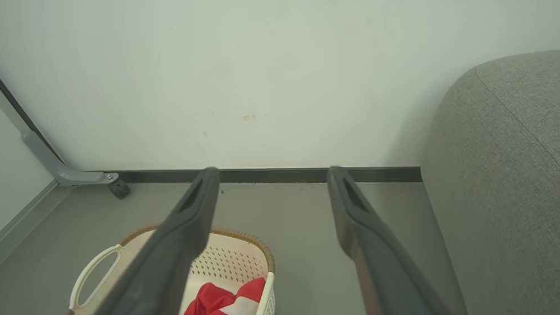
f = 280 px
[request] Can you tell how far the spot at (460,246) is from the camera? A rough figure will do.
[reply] 36 cm.
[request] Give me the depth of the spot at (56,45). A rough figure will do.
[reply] 61 cm.
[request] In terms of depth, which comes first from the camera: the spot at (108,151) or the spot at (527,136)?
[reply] The spot at (527,136).
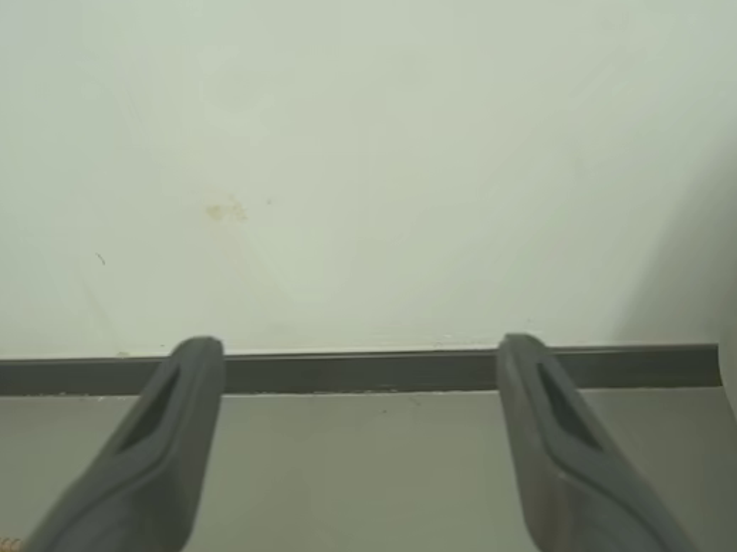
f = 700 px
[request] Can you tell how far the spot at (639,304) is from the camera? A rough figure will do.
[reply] 55 cm.
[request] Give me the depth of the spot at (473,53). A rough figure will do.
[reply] 46 cm.
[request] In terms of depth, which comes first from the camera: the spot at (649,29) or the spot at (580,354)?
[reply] The spot at (649,29).
